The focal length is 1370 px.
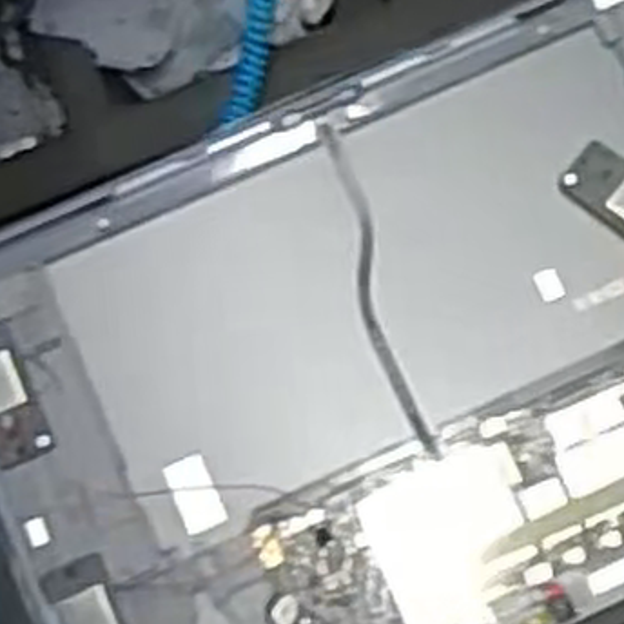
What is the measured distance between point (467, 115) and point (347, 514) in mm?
123

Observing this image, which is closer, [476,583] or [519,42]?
[476,583]

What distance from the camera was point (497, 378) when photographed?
1.255 ft

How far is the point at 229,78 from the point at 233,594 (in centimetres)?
18.3

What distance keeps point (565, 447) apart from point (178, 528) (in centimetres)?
10.9

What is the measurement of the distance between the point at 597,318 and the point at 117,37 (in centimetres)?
19.2

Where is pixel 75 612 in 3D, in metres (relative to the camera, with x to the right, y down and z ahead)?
(-0.064, 0.082, 0.371)

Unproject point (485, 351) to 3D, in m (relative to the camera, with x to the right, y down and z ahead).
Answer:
(0.049, 0.011, 0.387)

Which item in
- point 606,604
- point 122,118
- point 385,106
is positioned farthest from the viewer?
point 122,118

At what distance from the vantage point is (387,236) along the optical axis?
400 mm

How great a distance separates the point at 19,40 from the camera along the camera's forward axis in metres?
0.48

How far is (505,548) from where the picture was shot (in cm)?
36.8

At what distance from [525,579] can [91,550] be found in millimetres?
119

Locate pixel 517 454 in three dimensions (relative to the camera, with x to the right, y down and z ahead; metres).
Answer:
(0.057, 0.039, 0.375)

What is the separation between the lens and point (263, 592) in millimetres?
371

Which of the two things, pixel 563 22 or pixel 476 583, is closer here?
pixel 476 583

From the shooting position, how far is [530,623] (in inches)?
14.23

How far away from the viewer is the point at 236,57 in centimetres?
46.9

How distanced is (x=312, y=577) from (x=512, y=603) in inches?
2.14

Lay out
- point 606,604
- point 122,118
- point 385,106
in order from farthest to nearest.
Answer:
point 122,118, point 385,106, point 606,604

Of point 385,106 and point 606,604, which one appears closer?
point 606,604

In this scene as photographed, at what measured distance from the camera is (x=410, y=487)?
0.38m

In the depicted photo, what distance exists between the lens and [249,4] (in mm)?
470
